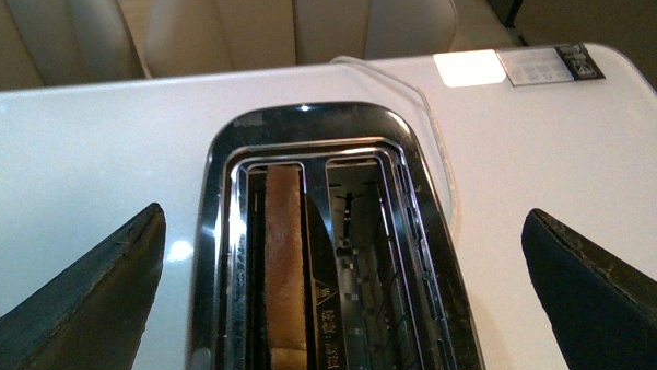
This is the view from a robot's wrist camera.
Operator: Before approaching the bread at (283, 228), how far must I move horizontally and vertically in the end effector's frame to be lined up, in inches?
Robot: 0.8 inches left, 3.7 inches down.
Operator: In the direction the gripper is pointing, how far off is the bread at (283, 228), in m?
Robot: 0.097 meters.
